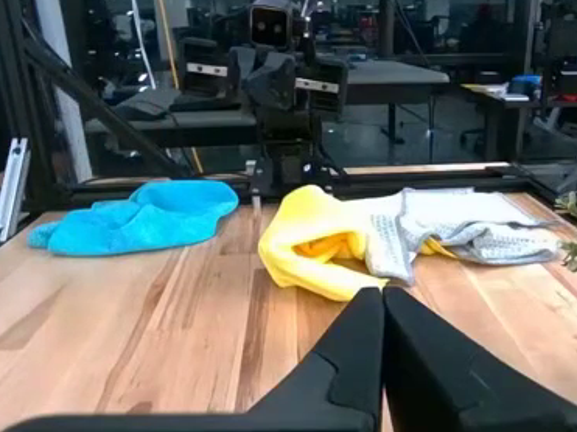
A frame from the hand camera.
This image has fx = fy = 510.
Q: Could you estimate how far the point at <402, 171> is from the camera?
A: 83.6 centimeters.
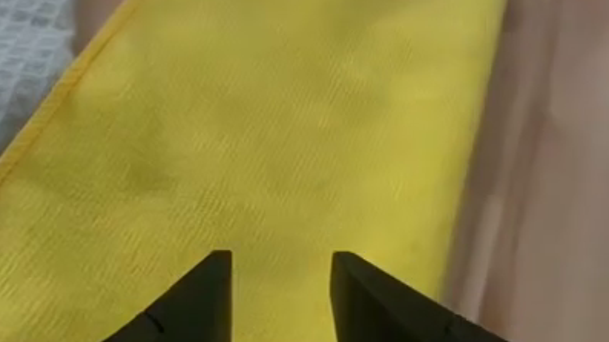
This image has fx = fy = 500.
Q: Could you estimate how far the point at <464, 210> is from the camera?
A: 21.4 centimeters.
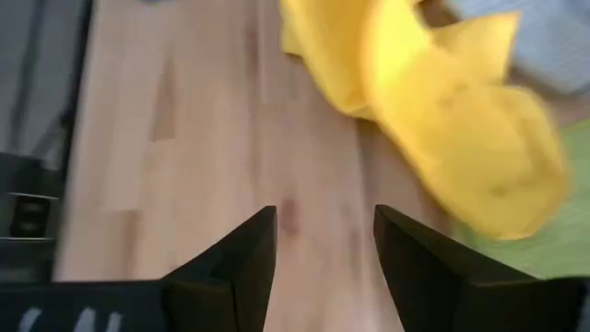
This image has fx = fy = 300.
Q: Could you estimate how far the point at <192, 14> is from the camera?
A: 34.0 centimeters.
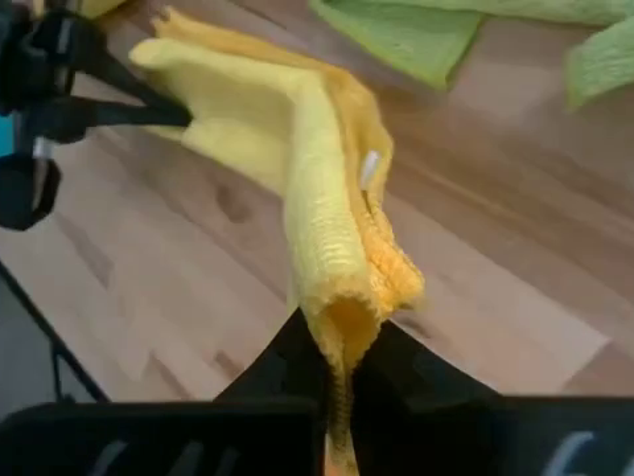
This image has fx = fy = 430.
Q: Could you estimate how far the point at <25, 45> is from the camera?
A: 21.3 centimeters.
